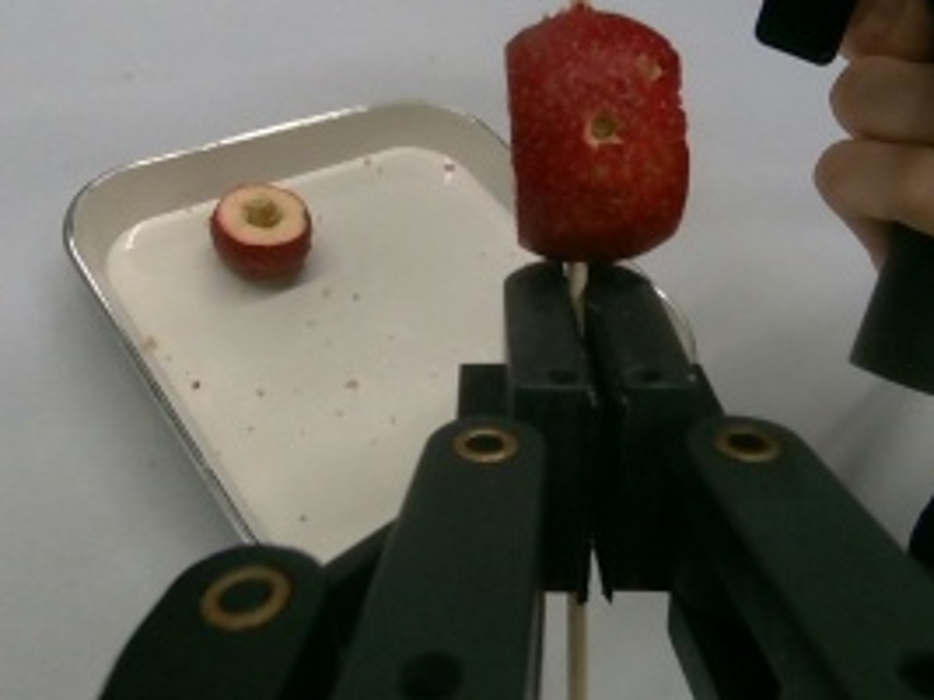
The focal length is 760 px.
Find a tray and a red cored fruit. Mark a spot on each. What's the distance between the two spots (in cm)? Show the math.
Tray: at (299, 376), depth ≈ 21.2 cm
Red cored fruit: at (260, 218), depth ≈ 22.9 cm
Gap across the image ≈ 4.8 cm
Depth gap = 22.9 - 21.2 = 1.7 cm
Distance = √(gap across the image² + depth gap²) = √(4.8² + 1.7²) = 5.1 cm
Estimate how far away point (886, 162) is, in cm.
13.9
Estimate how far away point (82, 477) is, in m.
0.18
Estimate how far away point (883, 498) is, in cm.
24.2
